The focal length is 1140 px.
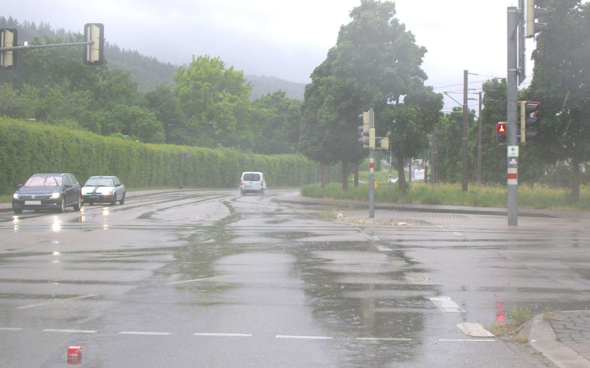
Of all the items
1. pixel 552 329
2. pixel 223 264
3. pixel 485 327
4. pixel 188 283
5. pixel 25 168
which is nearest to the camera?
pixel 552 329

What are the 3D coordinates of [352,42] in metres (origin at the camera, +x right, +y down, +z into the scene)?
(2.71, -6.62, 53.65)

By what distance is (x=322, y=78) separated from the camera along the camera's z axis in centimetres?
6459

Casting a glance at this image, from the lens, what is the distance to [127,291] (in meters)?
13.6

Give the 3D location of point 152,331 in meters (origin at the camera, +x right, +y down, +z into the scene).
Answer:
(-1.30, 1.34, 10.44)

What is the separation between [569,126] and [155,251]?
28442mm

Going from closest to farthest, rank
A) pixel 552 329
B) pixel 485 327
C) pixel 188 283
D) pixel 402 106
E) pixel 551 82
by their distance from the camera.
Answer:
1. pixel 552 329
2. pixel 485 327
3. pixel 188 283
4. pixel 551 82
5. pixel 402 106

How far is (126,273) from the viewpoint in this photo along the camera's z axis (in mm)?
16089

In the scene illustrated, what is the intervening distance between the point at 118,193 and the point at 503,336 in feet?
142

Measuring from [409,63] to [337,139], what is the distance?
11.9 meters

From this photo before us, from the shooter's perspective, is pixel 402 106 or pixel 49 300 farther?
pixel 402 106

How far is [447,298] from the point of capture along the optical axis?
1334 cm

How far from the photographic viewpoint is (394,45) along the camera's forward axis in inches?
2078

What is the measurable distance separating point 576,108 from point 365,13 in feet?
41.8

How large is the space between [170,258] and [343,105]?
34.5 m

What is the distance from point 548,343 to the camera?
9692 mm

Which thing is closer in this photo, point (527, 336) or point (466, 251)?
point (527, 336)

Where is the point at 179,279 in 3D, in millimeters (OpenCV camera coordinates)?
(-1537, 1271, 15290)

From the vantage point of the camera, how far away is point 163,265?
17.4 m

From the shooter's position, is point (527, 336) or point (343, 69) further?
point (343, 69)

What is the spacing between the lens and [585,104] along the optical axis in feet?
147

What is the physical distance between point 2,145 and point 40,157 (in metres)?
5.65

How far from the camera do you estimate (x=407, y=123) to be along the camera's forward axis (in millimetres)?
52776
